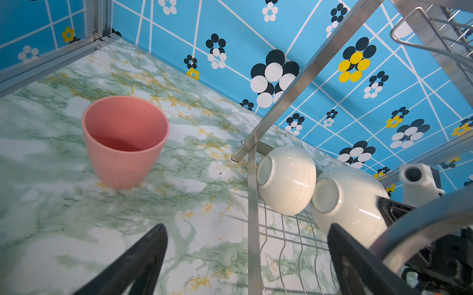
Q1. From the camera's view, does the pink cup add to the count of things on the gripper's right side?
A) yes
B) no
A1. B)

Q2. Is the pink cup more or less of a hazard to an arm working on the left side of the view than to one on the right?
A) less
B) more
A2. B)

